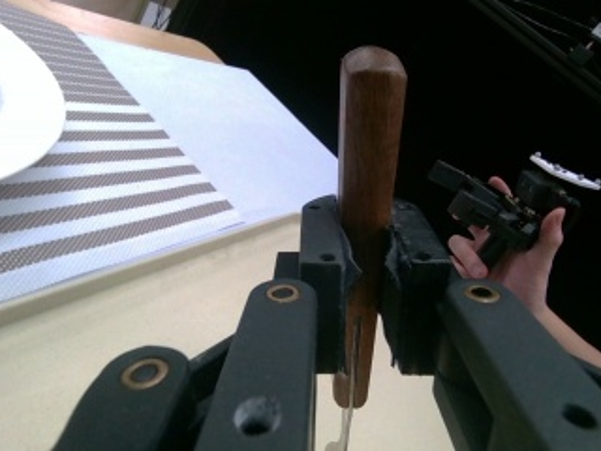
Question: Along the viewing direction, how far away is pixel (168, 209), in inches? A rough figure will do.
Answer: about 12 in

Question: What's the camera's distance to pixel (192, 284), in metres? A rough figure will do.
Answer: about 0.26 m

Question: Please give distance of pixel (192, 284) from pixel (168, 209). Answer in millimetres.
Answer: about 71 mm

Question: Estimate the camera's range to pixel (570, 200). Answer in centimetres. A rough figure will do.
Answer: about 39 cm

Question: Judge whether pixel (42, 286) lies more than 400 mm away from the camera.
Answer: no

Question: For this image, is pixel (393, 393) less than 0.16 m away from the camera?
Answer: no

